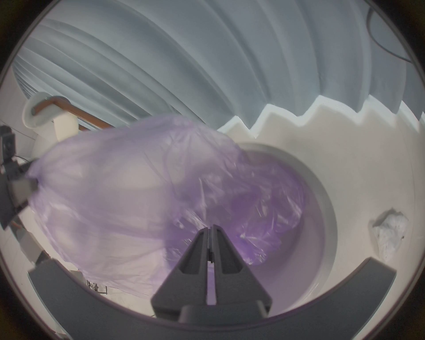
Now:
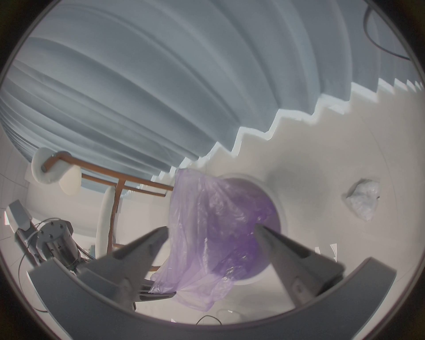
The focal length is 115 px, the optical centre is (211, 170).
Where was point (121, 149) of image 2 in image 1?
[127, 105]
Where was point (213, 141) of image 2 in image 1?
[231, 114]
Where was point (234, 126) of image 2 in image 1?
[262, 102]
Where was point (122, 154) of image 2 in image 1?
[127, 111]
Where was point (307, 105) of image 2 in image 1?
[355, 99]
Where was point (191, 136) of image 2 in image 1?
[206, 100]
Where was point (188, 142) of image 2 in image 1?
[201, 107]
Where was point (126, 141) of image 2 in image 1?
[132, 96]
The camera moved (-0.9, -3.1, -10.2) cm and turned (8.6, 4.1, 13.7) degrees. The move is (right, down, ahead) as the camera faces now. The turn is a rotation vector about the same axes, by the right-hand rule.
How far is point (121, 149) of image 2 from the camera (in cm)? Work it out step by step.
Match in image 1: (127, 105)
Lens distortion: too large to triangulate
Depth ≈ 61.7 cm
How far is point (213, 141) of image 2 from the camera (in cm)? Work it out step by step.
Match in image 1: (231, 114)
Lens distortion: small
Without the rotation = (231, 114) rotated by (-8.6, -4.1, -13.7) degrees = (211, 132)
Disparity in y = 132 - 141 = -9 px, too small to triangulate
Depth ≈ 64.2 cm
